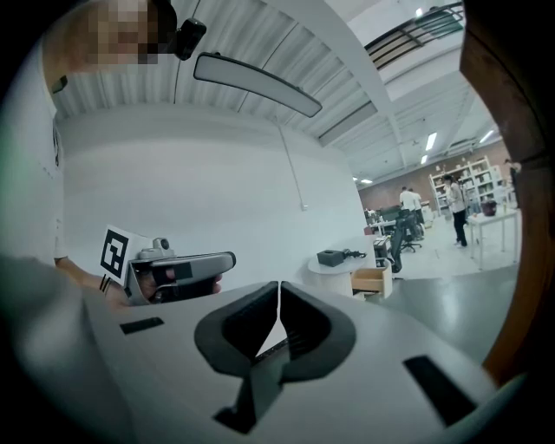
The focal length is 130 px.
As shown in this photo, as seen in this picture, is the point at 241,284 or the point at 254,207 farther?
the point at 254,207

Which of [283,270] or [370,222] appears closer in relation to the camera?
[283,270]

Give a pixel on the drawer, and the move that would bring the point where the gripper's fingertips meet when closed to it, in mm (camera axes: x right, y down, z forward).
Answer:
[371,281], offset (683, 414, 688)

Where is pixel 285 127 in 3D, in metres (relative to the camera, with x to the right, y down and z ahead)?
(0.085, -1.311, 1.662)

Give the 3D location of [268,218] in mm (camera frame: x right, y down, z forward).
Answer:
(-103, 7, 1173)

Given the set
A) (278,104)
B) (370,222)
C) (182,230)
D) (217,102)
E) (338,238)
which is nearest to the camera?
(182,230)

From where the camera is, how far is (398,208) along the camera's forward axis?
3343 mm

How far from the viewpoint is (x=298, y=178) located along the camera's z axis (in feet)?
5.082

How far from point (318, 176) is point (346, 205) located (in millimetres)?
791

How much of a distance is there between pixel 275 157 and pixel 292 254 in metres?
1.065

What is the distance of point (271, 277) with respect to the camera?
1068 mm

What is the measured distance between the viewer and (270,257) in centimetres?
110.5

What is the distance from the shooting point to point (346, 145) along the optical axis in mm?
2556

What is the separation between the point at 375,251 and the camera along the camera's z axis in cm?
212.1

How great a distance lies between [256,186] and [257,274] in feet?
2.527

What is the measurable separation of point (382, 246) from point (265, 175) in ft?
7.724

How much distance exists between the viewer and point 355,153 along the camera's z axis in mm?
2976

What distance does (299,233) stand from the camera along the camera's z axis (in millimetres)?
1360
